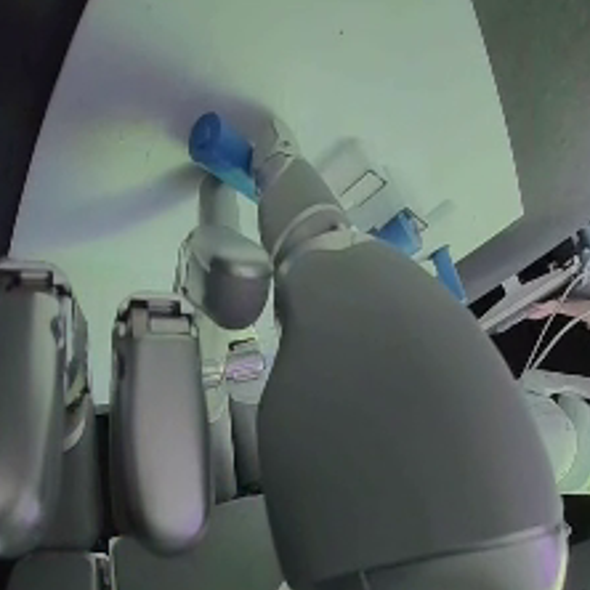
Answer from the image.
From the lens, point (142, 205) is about 13 centimeters away.
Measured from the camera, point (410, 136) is 15 centimeters away.
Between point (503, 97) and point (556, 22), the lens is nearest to point (556, 22).
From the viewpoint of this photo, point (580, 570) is 181 centimeters away.
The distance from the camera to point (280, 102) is 11 centimeters.
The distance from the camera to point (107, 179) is 11 centimeters.
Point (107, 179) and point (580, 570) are 318 centimeters apart.
